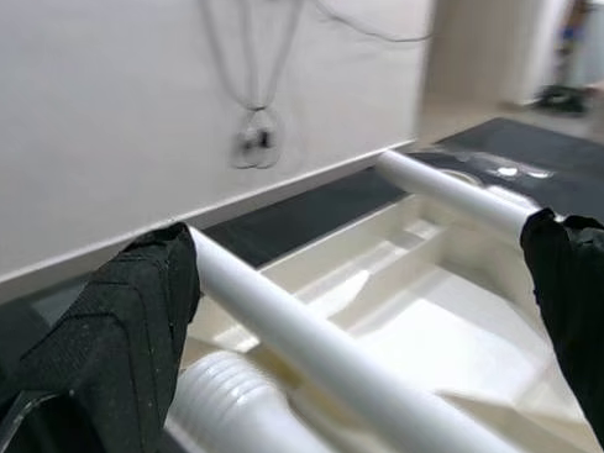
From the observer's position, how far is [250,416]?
19.1cm

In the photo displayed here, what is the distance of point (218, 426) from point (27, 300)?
20.5 centimetres

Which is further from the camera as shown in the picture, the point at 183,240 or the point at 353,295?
the point at 353,295

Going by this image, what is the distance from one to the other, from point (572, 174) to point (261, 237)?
43.5cm

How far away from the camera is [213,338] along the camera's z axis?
247 millimetres

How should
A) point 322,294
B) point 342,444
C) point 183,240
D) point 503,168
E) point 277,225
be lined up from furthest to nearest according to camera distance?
point 503,168 > point 277,225 > point 322,294 > point 342,444 > point 183,240

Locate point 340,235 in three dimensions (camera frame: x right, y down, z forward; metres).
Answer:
(0.025, 0.006, 0.331)

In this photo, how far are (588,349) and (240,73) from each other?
125.0 centimetres

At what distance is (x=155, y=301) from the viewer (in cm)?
8.0

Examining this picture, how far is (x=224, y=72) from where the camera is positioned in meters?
1.217

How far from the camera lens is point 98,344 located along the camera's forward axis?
0.066 meters

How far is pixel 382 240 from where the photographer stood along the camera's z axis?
0.364 m

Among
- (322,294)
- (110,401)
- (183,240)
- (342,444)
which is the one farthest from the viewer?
(322,294)

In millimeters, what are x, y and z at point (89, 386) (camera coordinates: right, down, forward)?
(-26, 20, 63)

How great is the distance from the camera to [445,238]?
362 millimetres

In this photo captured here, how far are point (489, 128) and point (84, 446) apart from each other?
78.7cm

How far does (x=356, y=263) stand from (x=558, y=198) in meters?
0.330

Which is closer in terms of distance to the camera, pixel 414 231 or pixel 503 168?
pixel 414 231

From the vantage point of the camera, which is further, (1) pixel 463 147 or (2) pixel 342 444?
(1) pixel 463 147

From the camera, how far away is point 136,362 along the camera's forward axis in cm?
7.4

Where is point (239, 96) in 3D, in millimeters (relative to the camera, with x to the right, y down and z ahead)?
(-162, -332, 1281)

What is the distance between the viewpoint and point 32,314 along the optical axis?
12.43 inches

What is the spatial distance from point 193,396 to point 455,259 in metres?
0.226
